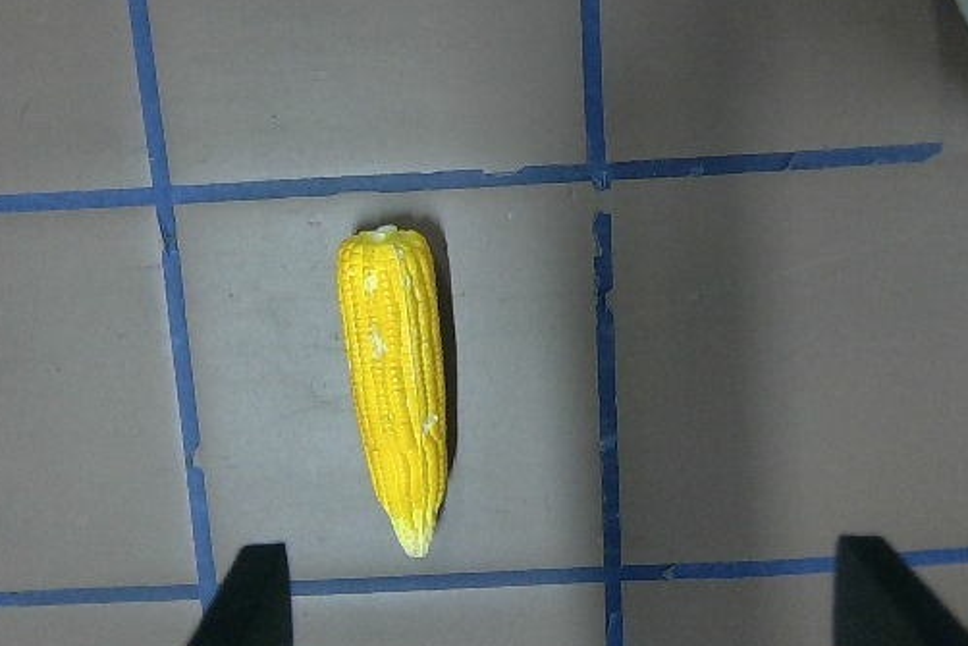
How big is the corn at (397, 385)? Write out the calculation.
True size ≈ 18.6 cm
Endpoints: (379, 229), (418, 556)
Size in the image = √((418 − 379)² + (556 − 229)²) = 329 px
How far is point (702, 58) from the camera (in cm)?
47.4
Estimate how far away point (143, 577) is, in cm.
53.2
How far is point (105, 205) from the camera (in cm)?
49.2
